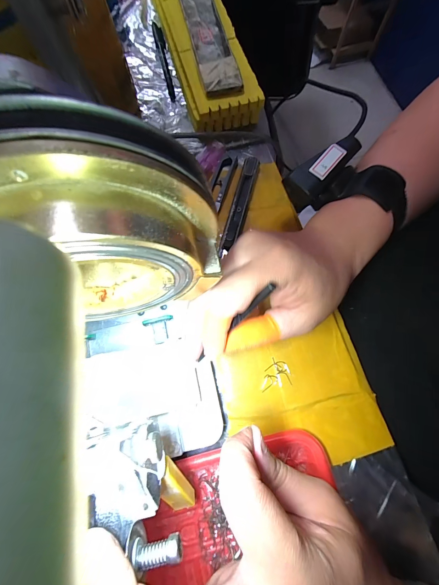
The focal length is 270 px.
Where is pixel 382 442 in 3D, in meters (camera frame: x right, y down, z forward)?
(0.142, 0.131, 0.231)

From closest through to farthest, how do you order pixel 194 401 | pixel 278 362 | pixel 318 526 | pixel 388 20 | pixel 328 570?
pixel 328 570, pixel 318 526, pixel 194 401, pixel 278 362, pixel 388 20

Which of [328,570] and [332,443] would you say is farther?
[332,443]

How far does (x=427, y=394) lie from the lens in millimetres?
239

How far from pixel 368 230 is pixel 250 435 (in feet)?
0.59

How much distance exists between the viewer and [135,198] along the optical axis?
0.09 metres

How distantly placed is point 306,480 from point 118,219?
0.550 feet

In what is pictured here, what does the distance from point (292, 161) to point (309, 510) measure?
1.23m

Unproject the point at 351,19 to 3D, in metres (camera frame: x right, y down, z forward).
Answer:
(0.586, -1.216, 1.194)

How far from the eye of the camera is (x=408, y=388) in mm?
247

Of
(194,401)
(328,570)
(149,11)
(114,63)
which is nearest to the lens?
(328,570)

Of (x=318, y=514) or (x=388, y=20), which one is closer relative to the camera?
(x=318, y=514)

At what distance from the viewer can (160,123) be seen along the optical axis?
0.35 metres

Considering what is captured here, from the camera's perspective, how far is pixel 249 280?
15.7cm

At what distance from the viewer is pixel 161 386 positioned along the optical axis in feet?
0.72

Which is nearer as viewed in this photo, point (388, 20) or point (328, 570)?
point (328, 570)

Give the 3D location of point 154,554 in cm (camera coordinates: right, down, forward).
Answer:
(-2.6, 10.5, 10.6)

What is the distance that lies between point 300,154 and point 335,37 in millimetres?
617

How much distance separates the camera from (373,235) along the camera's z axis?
21.4cm

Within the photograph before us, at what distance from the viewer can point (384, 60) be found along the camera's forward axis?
1358mm

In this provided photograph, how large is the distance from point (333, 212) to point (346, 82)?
5.404ft

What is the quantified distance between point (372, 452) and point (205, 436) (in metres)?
0.14

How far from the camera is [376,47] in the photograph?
132.2 centimetres
